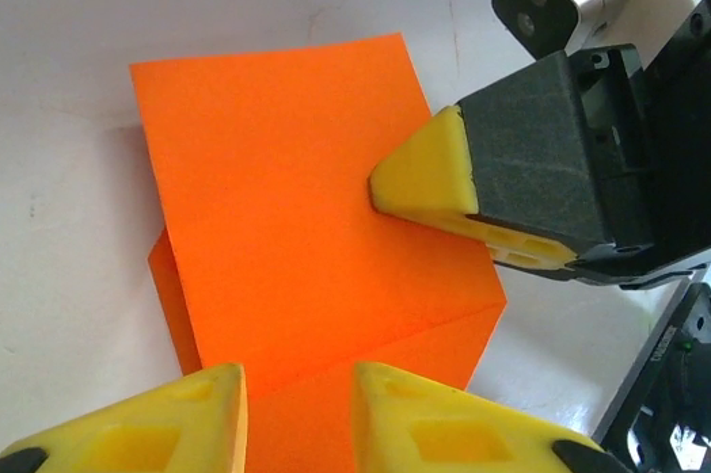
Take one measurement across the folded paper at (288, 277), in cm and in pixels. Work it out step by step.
True span ≈ 9.3 cm
Edges: (166, 314), (438, 233)
Apparent span = √((438 - 166)² + (314 - 233)²) = 284 px
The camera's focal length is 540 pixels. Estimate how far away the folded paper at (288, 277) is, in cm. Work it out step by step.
Depth = focal length · true span / apparent span = 540 · 9.3 / 284 = 17.7 cm
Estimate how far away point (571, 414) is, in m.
0.293
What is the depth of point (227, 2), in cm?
21.8
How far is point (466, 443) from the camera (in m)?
0.072
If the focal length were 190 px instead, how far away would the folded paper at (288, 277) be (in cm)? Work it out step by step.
Depth = focal length · true span / apparent span = 190 · 9.3 / 284 = 6.2 cm
